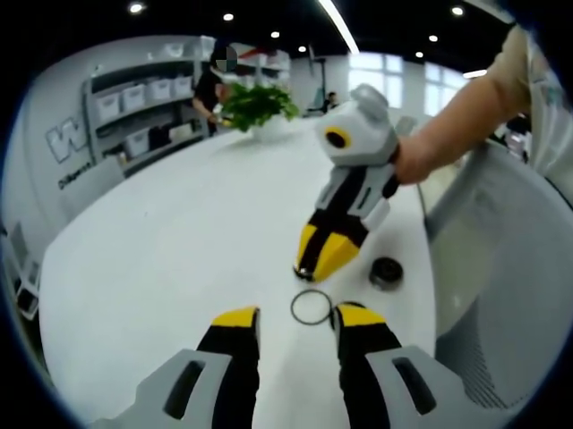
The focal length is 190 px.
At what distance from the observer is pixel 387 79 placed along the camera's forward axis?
3.185 meters

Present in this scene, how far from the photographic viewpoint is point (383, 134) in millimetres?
155

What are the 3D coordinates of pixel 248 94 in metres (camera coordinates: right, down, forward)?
(-0.198, -0.547, 0.680)

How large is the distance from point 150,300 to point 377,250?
326 mm

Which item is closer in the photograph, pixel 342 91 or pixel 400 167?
pixel 400 167

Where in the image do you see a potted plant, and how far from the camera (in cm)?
(258, 105), 68.9 cm

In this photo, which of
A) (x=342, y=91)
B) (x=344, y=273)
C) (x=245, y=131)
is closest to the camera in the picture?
(x=344, y=273)

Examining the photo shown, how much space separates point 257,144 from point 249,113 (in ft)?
0.503

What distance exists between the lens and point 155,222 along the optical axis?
0.344 metres

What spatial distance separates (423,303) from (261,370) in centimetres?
19.2

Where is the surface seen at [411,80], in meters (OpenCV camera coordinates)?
(2.768, -3.293, 2.945)

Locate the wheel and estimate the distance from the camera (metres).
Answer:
[386,271], 0.197 metres

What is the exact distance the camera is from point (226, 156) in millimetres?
686

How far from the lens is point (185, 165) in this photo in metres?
0.666

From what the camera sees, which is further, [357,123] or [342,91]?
[342,91]

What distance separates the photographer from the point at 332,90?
12.268 ft

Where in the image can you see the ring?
(311, 307)

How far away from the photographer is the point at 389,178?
0.164 m

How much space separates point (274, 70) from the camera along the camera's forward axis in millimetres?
3053

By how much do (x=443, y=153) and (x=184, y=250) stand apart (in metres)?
0.406
